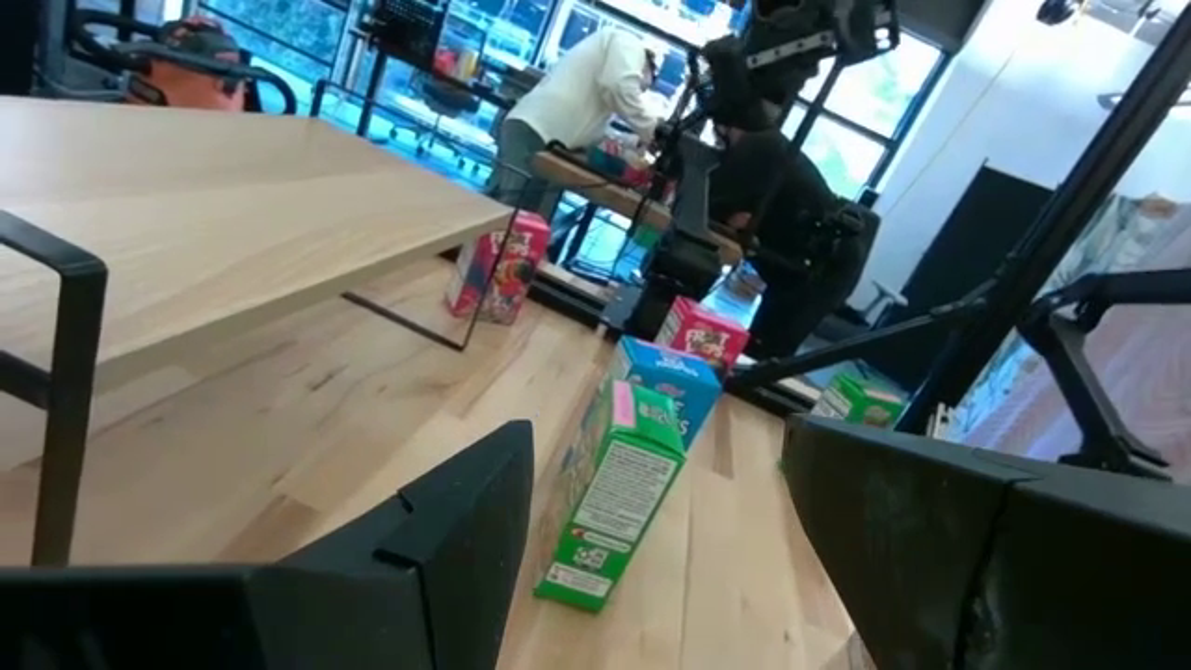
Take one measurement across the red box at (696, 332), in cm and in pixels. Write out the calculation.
Real span: about 8.4 cm
Edge pixels: (666, 317), (739, 353)
Span in the image = sqrt((739 - 666)^2 + (353 - 317)^2) = 81 px
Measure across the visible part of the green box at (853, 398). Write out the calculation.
Real span: about 8.2 cm
Edge pixels: (823, 392), (901, 409)
Span in the image = sqrt((901 - 823)^2 + (409 - 392)^2) = 80 px
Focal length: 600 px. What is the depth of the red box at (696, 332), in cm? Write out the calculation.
Distance = focal length * real span / span in the image = 600 * 8.4 / 81 = 62.2 cm
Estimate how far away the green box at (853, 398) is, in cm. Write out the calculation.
Distance = focal length * real span / span in the image = 600 * 8.2 / 80 = 61.5 cm
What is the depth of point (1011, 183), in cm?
342.1
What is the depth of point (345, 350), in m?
0.500
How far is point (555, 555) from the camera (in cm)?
34.1
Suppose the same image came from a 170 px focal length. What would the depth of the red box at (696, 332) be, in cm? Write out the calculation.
Distance = focal length * real span / span in the image = 170 * 8.4 / 81 = 17.6 cm
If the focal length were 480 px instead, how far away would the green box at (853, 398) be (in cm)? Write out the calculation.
Distance = focal length * real span / span in the image = 480 * 8.2 / 80 = 49.2 cm
